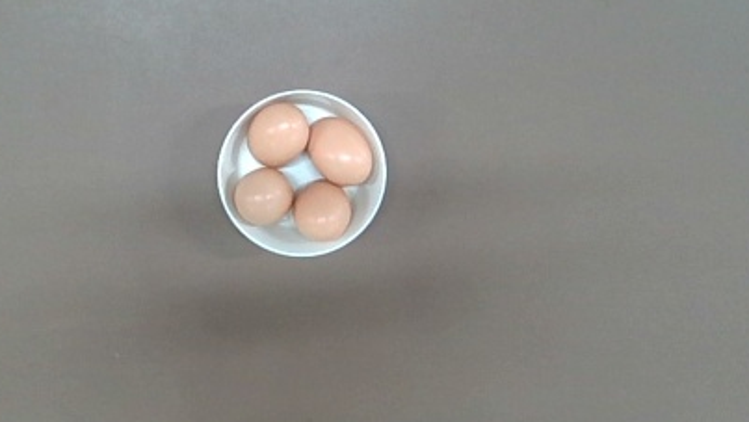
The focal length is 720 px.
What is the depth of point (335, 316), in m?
0.583
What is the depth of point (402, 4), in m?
0.529
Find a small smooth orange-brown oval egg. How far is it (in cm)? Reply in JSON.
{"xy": [341, 155], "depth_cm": 50.6}
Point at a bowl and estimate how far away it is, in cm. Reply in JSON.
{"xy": [279, 238], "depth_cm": 52.5}
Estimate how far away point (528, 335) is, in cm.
58.8
